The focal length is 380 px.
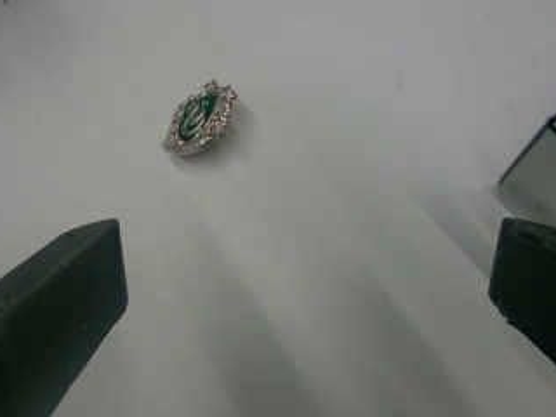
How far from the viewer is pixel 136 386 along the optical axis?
0.408 ft

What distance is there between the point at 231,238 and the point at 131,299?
43 millimetres

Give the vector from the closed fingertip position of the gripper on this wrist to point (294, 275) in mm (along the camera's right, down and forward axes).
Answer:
(-2, 18, 24)

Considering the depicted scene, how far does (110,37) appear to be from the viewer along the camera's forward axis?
0.20 metres

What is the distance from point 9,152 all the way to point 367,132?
0.16m

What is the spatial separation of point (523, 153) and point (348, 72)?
3.44 inches

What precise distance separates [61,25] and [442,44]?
0.20 m

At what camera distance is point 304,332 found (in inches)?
5.03

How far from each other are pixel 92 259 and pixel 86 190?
0.10 metres

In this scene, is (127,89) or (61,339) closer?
(61,339)

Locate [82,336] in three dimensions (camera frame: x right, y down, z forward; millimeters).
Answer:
(-37, 24, 72)

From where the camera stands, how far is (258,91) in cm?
17.7

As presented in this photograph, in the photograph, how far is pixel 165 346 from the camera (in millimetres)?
129

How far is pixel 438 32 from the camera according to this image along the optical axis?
0.605 ft

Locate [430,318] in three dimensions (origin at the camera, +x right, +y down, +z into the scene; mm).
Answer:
(51, 37, 127)

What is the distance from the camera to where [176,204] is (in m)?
0.15

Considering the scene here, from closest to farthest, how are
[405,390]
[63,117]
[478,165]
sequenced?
[405,390] → [478,165] → [63,117]

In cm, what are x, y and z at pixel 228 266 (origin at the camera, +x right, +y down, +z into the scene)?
(-1.8, 2.2, 14.0)

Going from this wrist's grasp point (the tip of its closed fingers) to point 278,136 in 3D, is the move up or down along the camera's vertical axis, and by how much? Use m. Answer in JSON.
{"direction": "up", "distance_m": 0.038}

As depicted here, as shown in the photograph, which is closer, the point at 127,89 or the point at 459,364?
the point at 459,364

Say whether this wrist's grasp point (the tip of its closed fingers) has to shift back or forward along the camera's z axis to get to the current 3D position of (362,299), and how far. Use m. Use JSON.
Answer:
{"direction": "forward", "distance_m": 0.019}

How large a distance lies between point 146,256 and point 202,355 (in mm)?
43

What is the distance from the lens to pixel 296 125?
0.544 feet

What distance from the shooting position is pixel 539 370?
0.12m

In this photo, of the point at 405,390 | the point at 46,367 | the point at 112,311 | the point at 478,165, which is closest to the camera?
the point at 46,367

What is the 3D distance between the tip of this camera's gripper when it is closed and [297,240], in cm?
3.0

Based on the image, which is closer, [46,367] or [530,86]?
[46,367]
